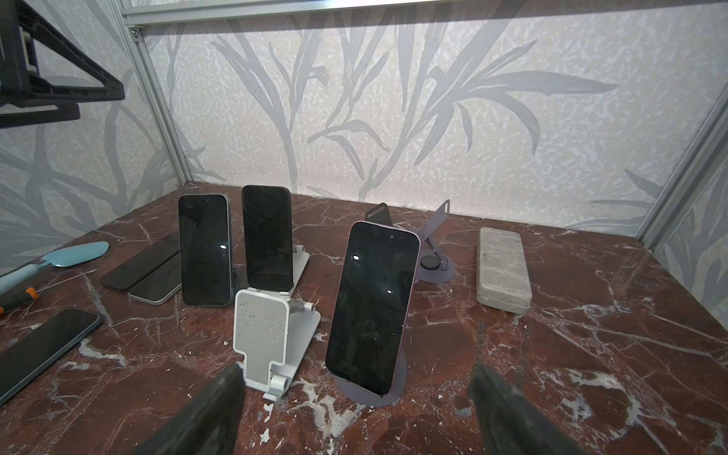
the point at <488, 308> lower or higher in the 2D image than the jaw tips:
higher
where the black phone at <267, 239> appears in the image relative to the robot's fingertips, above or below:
above
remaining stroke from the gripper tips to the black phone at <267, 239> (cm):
26.2
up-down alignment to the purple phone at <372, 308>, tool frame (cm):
8.4 down
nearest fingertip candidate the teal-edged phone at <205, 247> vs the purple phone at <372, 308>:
purple phone
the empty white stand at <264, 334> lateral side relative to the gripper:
left
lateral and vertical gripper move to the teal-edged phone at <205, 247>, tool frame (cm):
21.3 left and 9.3 down
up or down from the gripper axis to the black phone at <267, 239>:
down
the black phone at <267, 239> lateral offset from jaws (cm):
13.0 left
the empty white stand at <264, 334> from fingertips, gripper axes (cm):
9.9 left, 12.5 down and 13.2 forward
